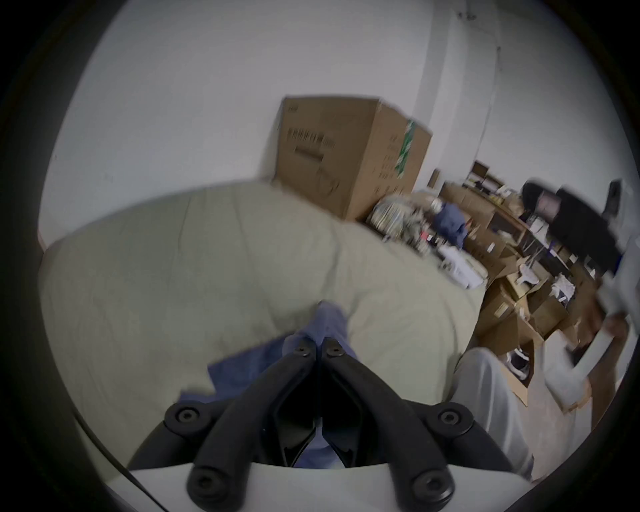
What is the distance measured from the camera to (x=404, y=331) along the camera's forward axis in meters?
0.375

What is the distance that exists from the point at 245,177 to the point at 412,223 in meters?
0.892

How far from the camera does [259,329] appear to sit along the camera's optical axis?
1.053 ft

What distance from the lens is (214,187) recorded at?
77.1cm

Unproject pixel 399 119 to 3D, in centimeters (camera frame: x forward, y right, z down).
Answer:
(56.4, 30.6, -53.2)

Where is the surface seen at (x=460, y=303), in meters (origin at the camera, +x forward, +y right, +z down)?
(0.476, 0.440, 0.146)

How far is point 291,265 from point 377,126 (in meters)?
0.538

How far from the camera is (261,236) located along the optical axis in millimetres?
540

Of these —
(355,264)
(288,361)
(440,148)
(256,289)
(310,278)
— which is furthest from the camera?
(440,148)

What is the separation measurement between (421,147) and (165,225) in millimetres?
1175

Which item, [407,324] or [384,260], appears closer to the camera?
[407,324]

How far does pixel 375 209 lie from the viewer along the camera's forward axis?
28.84 inches

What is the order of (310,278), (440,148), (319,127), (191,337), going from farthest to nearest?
(440,148)
(319,127)
(310,278)
(191,337)

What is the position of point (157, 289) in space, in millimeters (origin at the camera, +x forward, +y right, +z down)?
(320, -370, 74)

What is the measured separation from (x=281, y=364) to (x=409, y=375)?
34.2cm

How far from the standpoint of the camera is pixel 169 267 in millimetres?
376

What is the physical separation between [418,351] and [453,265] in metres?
0.411

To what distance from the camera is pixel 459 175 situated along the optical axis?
81.40 inches

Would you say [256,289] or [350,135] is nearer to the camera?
[256,289]

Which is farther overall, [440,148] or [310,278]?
[440,148]

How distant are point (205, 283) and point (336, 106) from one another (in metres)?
0.725

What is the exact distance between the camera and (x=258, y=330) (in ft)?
1.048

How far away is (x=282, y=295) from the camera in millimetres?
393
